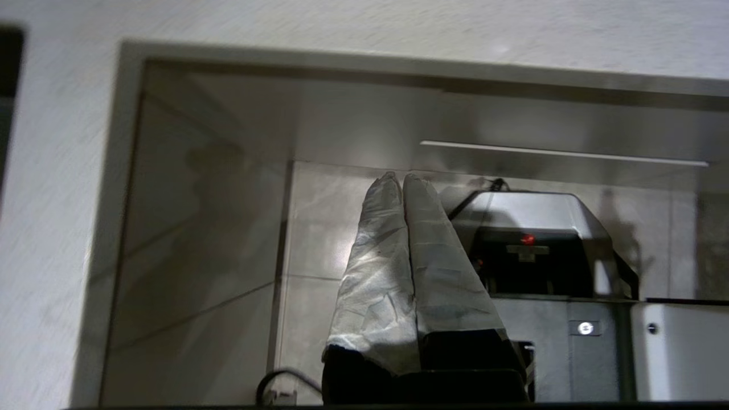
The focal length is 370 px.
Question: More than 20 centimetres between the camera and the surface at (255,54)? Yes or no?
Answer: Yes

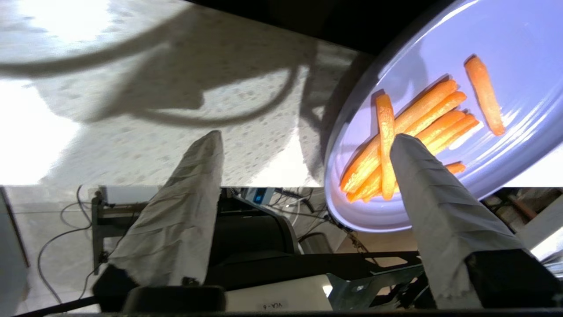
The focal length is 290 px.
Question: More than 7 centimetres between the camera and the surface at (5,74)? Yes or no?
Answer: Yes

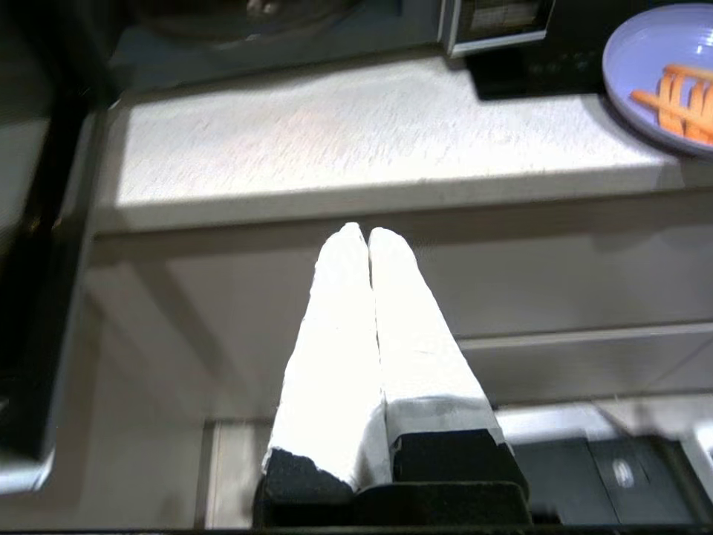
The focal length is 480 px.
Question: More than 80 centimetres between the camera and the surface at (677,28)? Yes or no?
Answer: No

